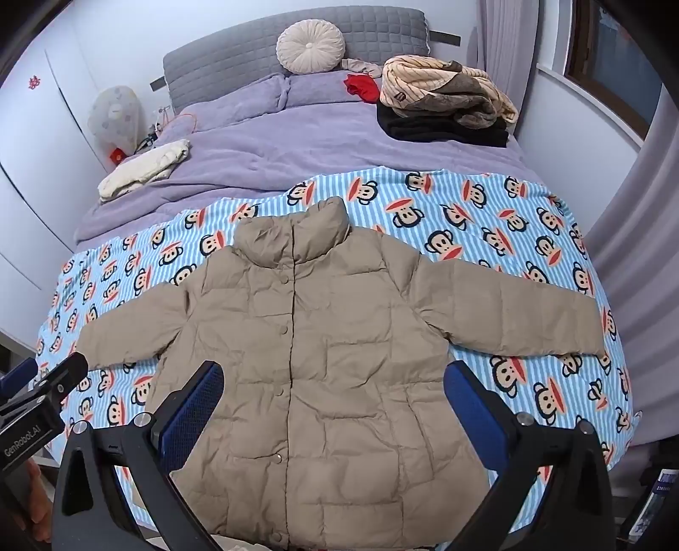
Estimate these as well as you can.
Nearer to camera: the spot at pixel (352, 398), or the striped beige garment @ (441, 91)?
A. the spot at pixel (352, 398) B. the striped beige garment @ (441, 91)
A. the spot at pixel (352, 398)
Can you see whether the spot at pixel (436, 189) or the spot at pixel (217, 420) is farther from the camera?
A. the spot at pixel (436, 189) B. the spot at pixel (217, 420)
A. the spot at pixel (436, 189)
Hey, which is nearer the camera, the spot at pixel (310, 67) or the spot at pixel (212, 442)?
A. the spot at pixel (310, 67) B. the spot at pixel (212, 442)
B. the spot at pixel (212, 442)
